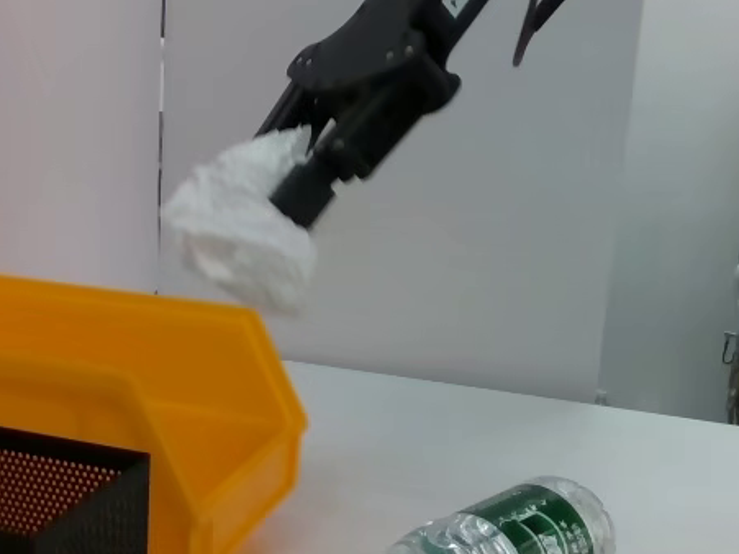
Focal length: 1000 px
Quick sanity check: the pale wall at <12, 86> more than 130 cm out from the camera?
no
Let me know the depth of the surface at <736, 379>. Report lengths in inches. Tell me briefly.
The range from the camera to the surface at <736, 379> is 87.5 in.
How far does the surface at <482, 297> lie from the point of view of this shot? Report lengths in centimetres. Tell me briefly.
The range from the camera to the surface at <482, 297> is 84.7 cm.
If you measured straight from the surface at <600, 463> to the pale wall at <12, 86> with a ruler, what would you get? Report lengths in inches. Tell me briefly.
From the surface at <600, 463> to the pale wall at <12, 86> it is 18.7 in.
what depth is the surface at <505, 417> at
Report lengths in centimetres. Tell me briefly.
The z-distance from the camera to the surface at <505, 417> is 76.8 cm.
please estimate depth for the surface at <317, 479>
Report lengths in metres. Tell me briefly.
The depth of the surface at <317, 479> is 0.627 m.
